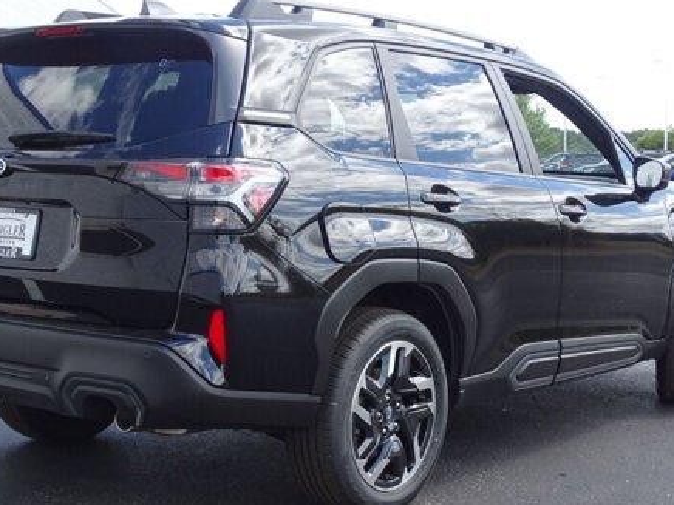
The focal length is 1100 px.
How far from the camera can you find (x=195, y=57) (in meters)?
3.68

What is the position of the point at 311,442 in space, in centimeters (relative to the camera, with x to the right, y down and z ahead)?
(-9, 65, 377)

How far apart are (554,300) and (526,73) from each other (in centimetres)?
107

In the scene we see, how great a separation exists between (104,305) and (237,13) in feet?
3.97

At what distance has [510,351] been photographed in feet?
15.3

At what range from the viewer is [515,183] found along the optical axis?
4699 millimetres

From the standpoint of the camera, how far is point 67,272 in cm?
358

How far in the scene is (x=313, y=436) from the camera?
12.3 ft

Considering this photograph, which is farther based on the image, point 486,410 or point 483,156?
point 486,410

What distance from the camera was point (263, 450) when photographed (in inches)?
195

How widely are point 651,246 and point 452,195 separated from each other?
67.1 inches

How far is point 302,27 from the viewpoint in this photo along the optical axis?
401 centimetres

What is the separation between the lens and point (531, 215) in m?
4.70

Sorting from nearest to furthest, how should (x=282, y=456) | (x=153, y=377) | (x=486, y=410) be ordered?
1. (x=153, y=377)
2. (x=282, y=456)
3. (x=486, y=410)

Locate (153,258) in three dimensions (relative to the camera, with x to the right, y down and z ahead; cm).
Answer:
(-58, 2, 345)

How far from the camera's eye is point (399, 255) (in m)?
3.97

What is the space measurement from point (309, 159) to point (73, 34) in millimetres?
991

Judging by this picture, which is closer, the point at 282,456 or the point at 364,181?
the point at 364,181

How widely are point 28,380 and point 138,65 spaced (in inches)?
44.4

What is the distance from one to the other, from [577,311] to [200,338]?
7.36 ft

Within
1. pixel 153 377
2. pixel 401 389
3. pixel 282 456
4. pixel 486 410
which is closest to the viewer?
pixel 153 377

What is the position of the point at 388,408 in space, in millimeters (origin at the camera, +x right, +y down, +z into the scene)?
(189, 572, 4040)
